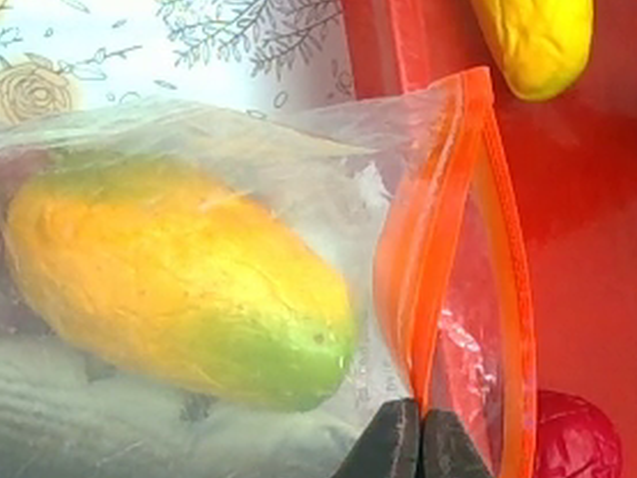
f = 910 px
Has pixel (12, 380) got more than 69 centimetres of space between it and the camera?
No.

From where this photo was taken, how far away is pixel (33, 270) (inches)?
Around 10.6 inches.

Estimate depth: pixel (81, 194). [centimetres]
Around 27.0 centimetres.

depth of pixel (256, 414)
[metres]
Around 0.284 metres.

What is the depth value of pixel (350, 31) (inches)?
Around 14.9 inches.

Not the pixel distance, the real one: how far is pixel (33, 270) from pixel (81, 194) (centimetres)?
Around 2.6 centimetres.

